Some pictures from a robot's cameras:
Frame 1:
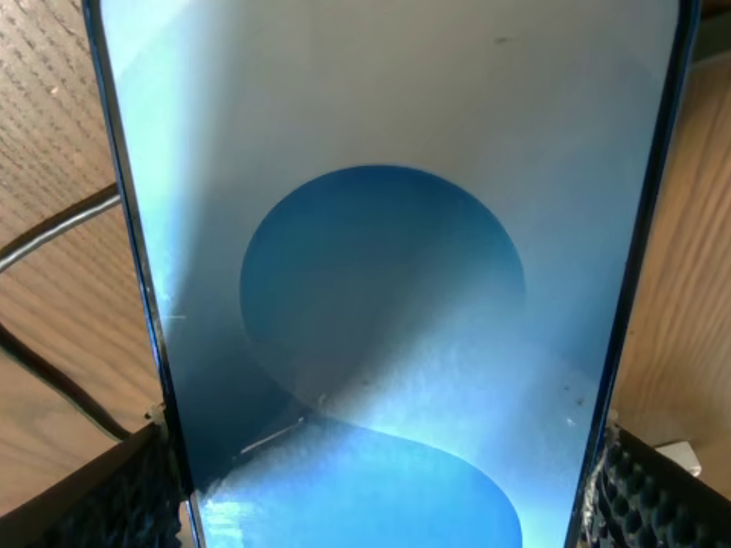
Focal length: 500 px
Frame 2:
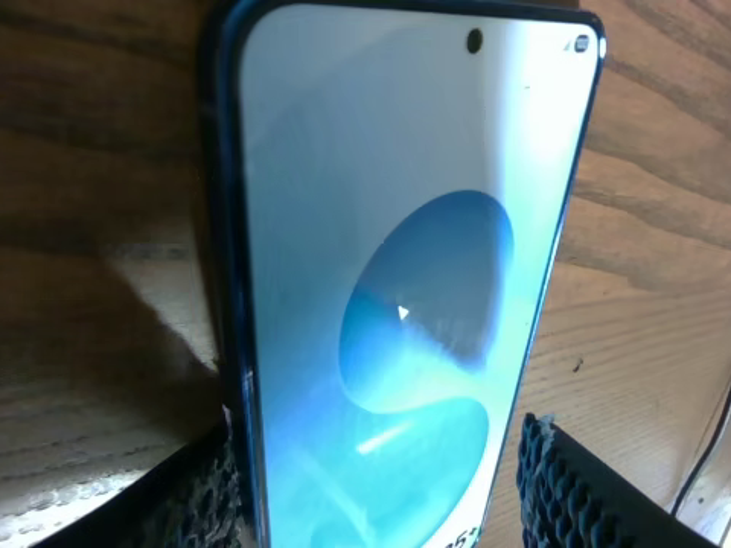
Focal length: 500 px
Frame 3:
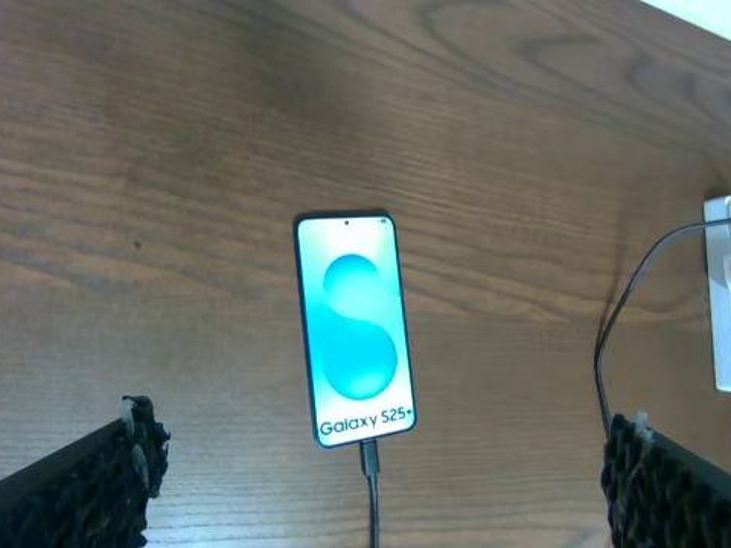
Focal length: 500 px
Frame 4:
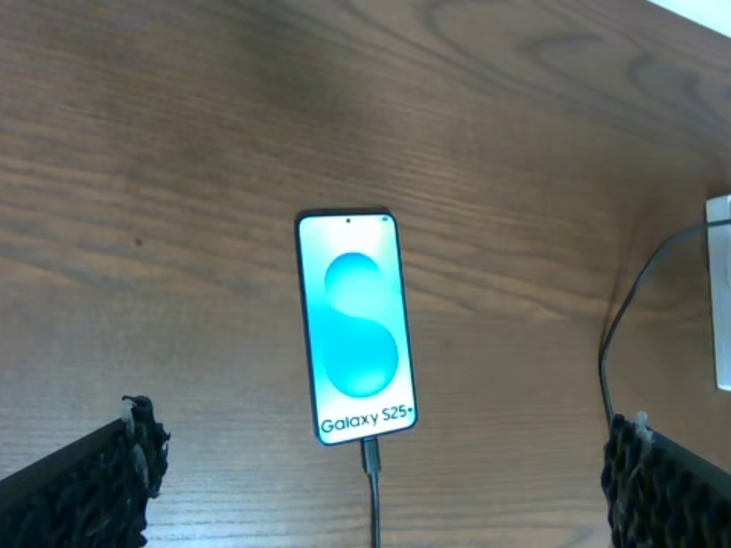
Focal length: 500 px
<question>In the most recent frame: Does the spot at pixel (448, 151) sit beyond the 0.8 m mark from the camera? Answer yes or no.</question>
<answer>No.</answer>
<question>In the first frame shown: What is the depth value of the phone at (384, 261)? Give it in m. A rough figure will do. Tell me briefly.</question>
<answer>I'd estimate 0.07 m.</answer>
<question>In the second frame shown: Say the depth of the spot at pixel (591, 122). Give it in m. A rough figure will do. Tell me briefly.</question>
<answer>That's 0.11 m.</answer>
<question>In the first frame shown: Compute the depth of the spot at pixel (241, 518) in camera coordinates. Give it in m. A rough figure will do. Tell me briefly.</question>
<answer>0.09 m.</answer>
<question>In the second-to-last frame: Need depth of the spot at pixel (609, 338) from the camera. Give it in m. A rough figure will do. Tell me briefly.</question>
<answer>The spot at pixel (609, 338) sits about 0.45 m away.</answer>
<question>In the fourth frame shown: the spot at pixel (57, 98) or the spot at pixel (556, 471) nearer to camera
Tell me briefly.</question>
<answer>The nearer one is the spot at pixel (57, 98).</answer>
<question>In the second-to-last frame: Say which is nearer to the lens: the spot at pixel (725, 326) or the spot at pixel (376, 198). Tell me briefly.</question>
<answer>Closer: the spot at pixel (376, 198)</answer>
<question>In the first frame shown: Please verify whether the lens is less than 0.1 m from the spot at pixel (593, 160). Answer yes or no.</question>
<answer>Yes.</answer>
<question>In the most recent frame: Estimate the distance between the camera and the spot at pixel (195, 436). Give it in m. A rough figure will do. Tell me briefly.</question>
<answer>Roughly 0.31 m from the viewpoint.</answer>
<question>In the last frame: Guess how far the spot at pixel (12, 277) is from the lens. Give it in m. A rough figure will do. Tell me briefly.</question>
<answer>It's 0.29 m away.</answer>
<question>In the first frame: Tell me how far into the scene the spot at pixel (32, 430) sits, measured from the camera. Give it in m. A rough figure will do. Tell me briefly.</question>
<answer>Its depth is about 0.25 m.</answer>
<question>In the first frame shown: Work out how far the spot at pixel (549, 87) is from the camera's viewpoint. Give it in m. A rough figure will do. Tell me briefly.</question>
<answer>That's 0.06 m.</answer>
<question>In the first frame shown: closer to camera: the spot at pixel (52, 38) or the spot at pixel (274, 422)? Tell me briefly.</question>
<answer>Going with the spot at pixel (274, 422).</answer>
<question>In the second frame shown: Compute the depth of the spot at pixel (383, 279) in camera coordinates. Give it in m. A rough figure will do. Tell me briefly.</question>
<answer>0.08 m.</answer>
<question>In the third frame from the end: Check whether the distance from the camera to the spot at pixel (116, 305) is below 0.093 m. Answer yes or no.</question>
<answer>Yes.</answer>
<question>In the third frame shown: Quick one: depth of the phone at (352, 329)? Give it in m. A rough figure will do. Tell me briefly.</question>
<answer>0.34 m from the camera.</answer>
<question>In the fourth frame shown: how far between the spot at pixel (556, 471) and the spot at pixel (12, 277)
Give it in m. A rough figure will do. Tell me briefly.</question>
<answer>About 0.41 m apart.</answer>
